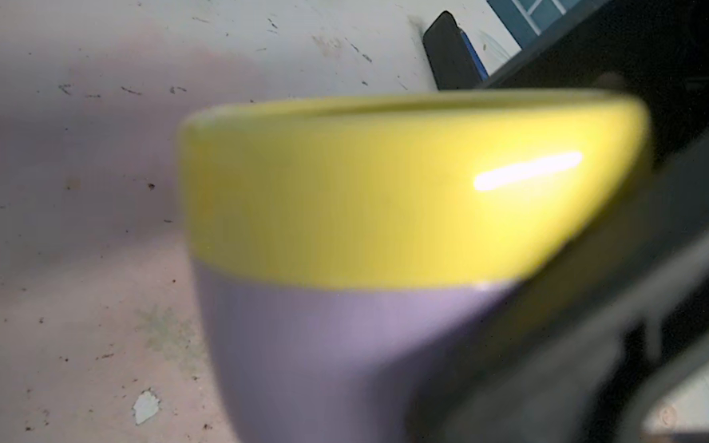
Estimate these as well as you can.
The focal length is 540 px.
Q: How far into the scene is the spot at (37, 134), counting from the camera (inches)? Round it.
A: 11 inches.
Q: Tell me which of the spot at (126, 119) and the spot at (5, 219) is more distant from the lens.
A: The spot at (126, 119).
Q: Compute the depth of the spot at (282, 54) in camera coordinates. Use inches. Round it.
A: 16 inches.
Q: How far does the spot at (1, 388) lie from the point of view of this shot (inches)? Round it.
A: 9 inches.
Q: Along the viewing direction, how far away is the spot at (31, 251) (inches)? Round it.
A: 10 inches.
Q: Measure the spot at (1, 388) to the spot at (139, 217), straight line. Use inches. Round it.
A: 3 inches.
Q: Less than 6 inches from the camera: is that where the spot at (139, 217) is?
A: No.
